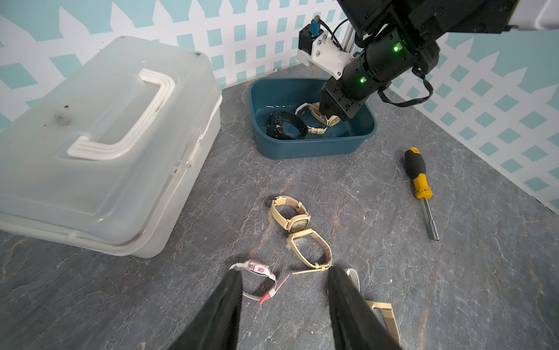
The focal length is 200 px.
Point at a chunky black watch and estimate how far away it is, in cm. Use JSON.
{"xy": [280, 115], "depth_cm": 37.6}
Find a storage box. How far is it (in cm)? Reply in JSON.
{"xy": [103, 153], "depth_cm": 18.9}
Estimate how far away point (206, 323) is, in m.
0.062
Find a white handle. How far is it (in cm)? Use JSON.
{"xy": [86, 148], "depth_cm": 18.9}
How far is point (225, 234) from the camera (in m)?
0.292
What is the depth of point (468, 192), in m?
0.417
